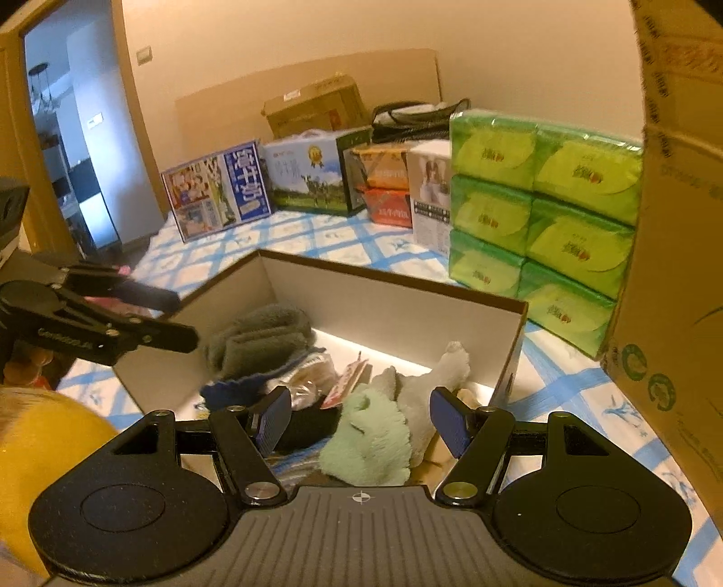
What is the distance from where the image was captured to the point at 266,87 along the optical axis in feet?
4.29

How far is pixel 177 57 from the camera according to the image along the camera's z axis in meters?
1.14

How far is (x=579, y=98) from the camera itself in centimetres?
68.4

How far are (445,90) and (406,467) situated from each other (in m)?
1.79

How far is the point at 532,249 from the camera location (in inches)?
14.50

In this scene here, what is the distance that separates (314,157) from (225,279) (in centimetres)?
48.7

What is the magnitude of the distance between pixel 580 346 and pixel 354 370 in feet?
0.90

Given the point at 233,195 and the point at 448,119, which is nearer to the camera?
the point at 233,195

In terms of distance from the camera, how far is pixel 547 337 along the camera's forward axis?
0.38 meters

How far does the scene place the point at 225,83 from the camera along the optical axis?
125.6 centimetres

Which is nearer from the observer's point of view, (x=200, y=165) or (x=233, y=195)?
(x=200, y=165)

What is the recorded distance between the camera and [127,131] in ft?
6.76

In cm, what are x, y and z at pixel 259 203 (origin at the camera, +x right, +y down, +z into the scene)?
(-28.5, -30.6, 89.1)

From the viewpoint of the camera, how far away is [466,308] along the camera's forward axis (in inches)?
11.53

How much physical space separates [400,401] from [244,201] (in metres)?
0.79

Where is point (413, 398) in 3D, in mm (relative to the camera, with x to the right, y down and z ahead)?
(47, 78, 296)

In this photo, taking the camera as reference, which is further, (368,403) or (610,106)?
(610,106)
